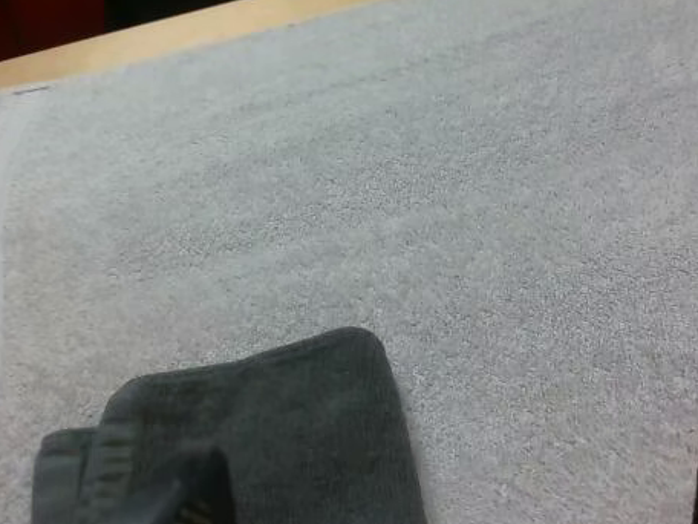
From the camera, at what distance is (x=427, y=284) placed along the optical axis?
43.9 centimetres

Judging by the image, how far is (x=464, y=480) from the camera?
1.175ft

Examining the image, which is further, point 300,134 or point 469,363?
point 300,134

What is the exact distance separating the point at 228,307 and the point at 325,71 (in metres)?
0.200

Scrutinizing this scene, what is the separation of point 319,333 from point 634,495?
0.525ft

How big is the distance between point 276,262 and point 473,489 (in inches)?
6.61

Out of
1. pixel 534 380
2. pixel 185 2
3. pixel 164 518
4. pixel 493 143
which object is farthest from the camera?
pixel 185 2

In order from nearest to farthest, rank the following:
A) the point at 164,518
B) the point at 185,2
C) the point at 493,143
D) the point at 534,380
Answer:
the point at 164,518
the point at 534,380
the point at 493,143
the point at 185,2

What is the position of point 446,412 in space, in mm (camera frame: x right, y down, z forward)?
(40, 62, 383)

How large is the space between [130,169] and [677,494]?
357mm

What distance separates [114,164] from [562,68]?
26.8 cm

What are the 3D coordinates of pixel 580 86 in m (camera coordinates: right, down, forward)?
(0.132, -0.100, 0.524)

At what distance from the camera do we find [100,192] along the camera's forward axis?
0.544m

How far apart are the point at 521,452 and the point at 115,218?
10.65 inches

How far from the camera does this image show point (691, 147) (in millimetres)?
468

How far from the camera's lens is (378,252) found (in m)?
0.462

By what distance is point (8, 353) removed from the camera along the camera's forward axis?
0.463 metres

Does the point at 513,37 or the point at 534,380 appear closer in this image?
the point at 534,380

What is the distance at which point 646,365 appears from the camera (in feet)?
1.242

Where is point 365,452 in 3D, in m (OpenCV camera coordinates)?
(0.006, 0.074, 0.360)

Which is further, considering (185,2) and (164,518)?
(185,2)

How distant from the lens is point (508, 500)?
348 millimetres

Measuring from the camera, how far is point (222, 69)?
0.615m
